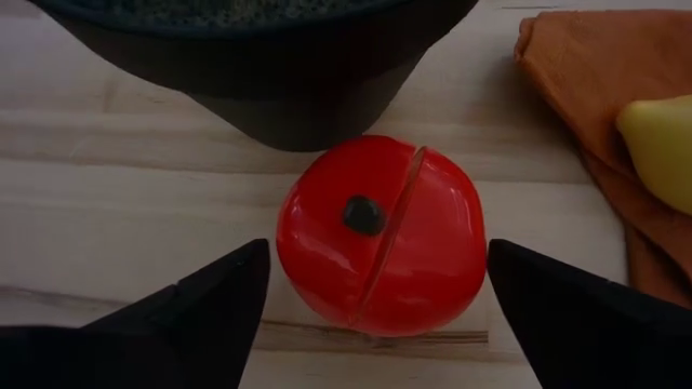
> What is the red toy tomato at (377, 249)'s position relative to the fingertips, in the tool frame?
That's 0.1 inches to the left, 0.6 inches up and 0.8 inches back.
